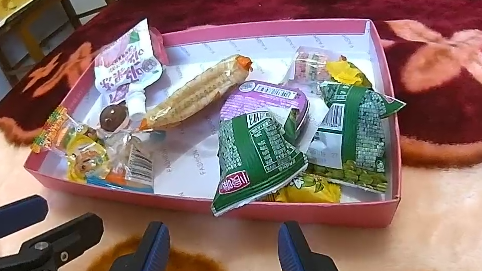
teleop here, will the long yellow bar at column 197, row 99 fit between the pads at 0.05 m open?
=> yes
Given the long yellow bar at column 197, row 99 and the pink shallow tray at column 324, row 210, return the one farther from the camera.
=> long yellow bar
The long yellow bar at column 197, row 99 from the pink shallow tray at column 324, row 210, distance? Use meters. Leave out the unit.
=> 0.120
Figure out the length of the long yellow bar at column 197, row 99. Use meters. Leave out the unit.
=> 0.091
